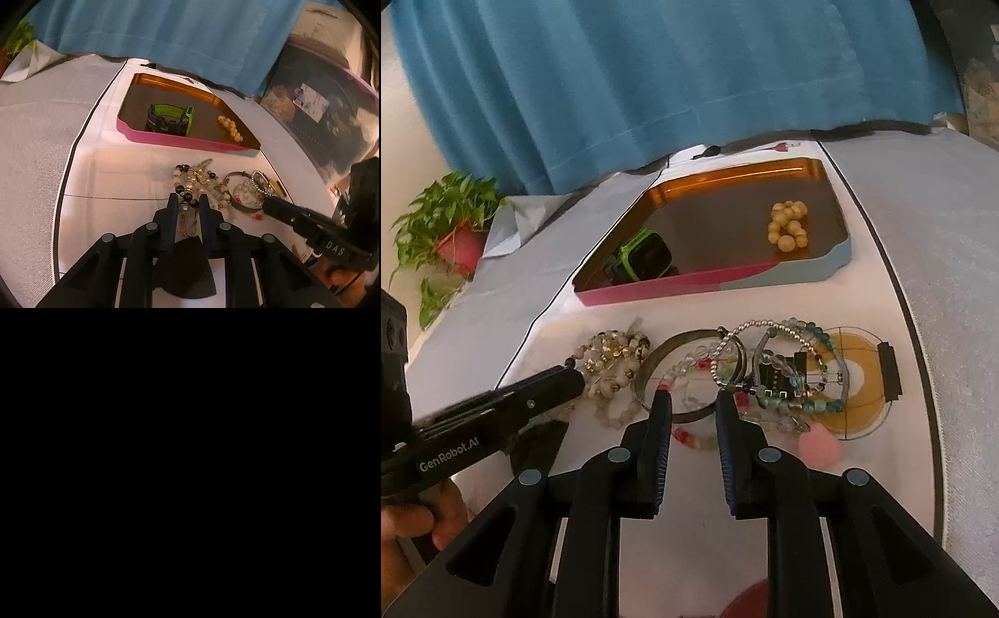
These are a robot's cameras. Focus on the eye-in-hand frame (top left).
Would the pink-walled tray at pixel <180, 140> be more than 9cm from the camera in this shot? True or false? True.
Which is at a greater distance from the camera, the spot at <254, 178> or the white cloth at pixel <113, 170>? The spot at <254, 178> is the more distant one.
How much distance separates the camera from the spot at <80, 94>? Roughly 19.3cm from the viewpoint.
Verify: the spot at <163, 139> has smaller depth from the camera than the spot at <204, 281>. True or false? False.
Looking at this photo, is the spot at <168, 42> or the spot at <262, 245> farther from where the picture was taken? The spot at <168, 42> is the more distant one.
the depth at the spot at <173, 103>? It's roughly 28.7cm from the lens.
